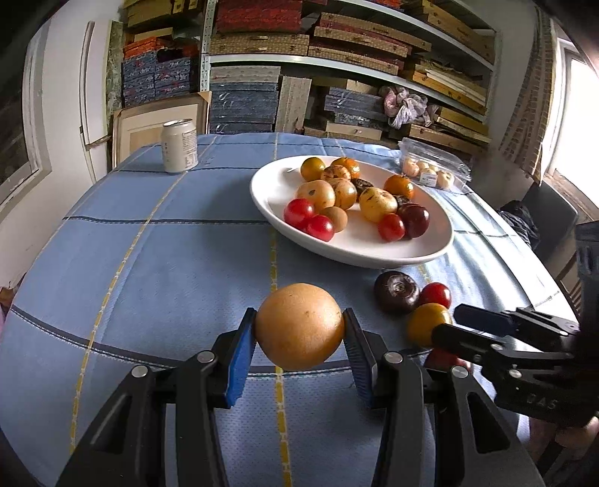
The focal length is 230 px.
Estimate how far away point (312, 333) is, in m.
0.10
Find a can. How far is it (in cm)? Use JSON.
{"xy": [179, 142], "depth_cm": 30.4}
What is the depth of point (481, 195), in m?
1.30
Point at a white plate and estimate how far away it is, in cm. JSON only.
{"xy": [367, 244], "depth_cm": 23.7}
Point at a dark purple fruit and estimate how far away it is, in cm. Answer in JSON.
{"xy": [396, 290], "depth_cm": 17.7}
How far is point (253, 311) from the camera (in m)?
0.12
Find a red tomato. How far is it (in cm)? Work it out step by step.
Location: (392, 229)
Endpoints: (384, 215), (397, 240)
Size in pixels = √((397 - 384)² + (240 - 215)²) = 28 px
Actual size ≈ 3.0 cm
Distance = focal length × actual size / size in pixels = 230 × 3.0 / 28 = 24.6 cm
